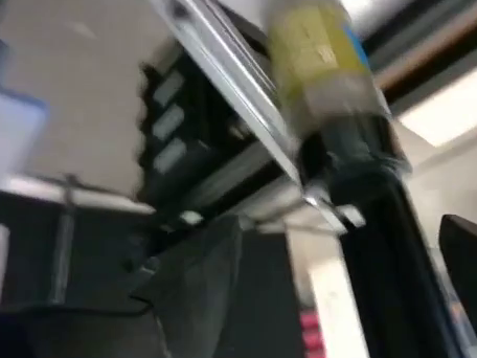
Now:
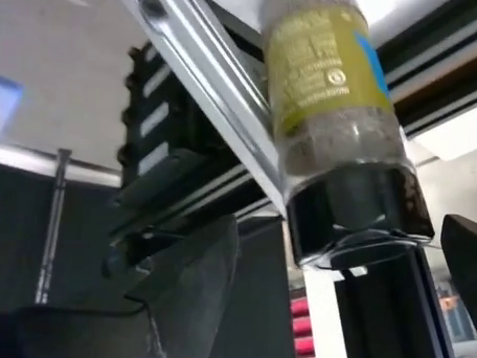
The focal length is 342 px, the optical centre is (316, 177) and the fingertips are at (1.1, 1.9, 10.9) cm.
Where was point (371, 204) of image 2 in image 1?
[357, 138]
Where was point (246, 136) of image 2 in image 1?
[259, 113]
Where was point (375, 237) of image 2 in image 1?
[360, 160]
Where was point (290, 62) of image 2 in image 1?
[289, 47]
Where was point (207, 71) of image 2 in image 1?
[226, 63]
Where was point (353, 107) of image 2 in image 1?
[339, 74]
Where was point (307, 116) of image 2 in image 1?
[304, 84]
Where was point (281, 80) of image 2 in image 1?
[284, 62]
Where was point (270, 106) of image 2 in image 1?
[275, 87]
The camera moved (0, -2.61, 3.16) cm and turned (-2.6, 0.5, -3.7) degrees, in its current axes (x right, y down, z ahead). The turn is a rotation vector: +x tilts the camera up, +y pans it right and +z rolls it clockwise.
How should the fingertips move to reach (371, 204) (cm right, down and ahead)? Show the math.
In image 1: (357, 138)
Lens distortion: small
With the camera's turn undone = (357, 138) rotated by (2.6, -0.5, 3.7) degrees = (357, 125)
Shift in y = 125 - 204 = -79 px
Pixels from centre = 125 - 177 = -52 px
Depth = (focal length × move down - pixels from centre × move ahead) / shift = (342 × (-2.61) - (-52) × 3.16) / (-79) = (-892.62 - (-164.32)) / (-79) = -728.3 / (-79) = 9.2 cm
Right of the camera = (x - centre x) × depth / focal length = (371 - 316) × 9.2 / 342 = 1.5 cm
Down from the camera = (y - centre y) × depth / focal length = (204 - 177) × 9.2 / 342 = 0.7 cm
Offset = (right, down, depth) - fingertips = (1.5, 0.7, 9.2) - (1.1, 1.9, 10.9) = (0.4, -1.2, -1.7) cm
Would the fingertips close on that exact spot? maybe
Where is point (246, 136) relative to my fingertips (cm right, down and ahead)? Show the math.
In image 1: (259, 113)
Lens distortion: small
With the camera's turn undone = (259, 113) rotated by (2.6, -0.5, 3.7) degrees = (260, 93)
Shift in y = 93 - 136 = -43 px
Pixels from centre = 93 - 177 = -84 px
Depth = (focal length × move down - pixels from centre × move ahead) / shift = (342 × (-2.61) - (-84) × 3.16) / (-43) = (-892.62 - (-265.44)) / (-43) = -627.18 / (-43) = 14.6 cm
Right of the camera = (x - centre x) × depth / focal length = (246 - 316) × 14.6 / 342 = -3.0 cm
Down from the camera = (y - centre y) × depth / focal length = (136 - 177) × 14.6 / 342 = -1.8 cm
Offset = (right, down, depth) - fingertips = (-3.0, -1.8, 14.6) - (1.1, 1.9, 10.9) = (-4.1, -3.7, 3.7) cm
Would the fingertips close on that exact spot? no
